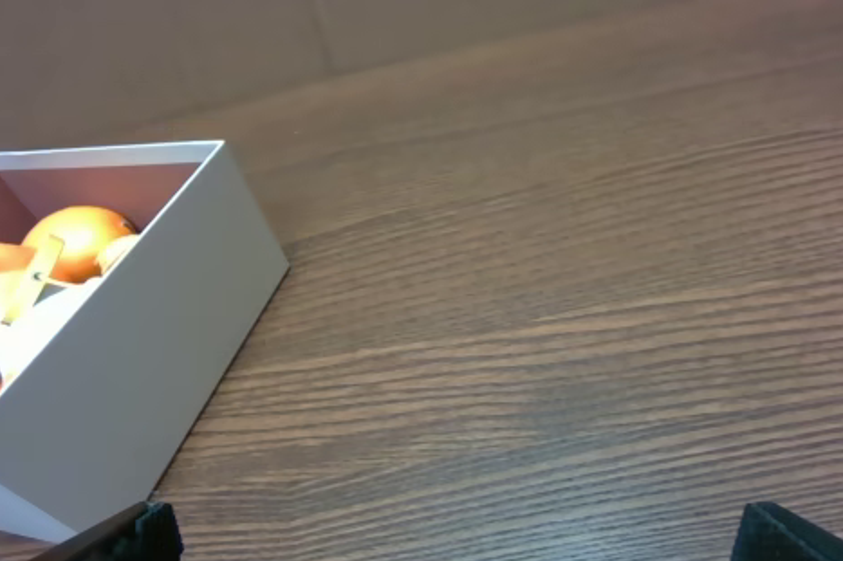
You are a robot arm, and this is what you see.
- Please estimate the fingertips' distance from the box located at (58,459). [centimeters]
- 20.3 cm
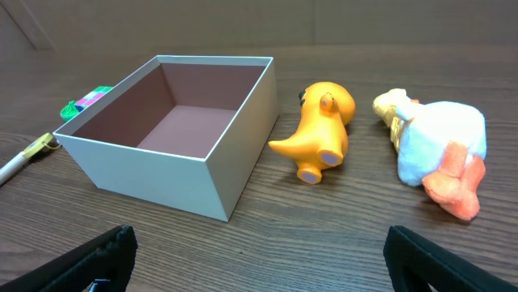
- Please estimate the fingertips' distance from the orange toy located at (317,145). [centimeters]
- 18.4 cm
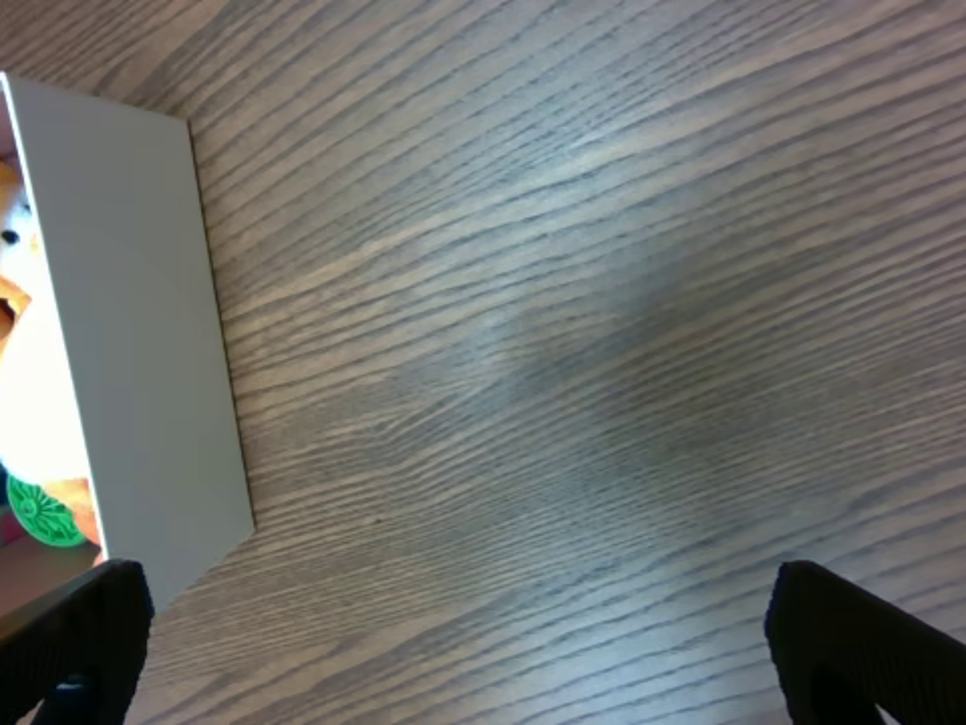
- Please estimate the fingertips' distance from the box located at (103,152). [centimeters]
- 21.6 cm
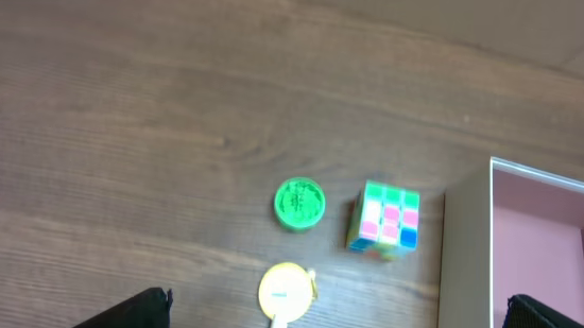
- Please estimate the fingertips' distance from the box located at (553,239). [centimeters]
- 42.2 cm
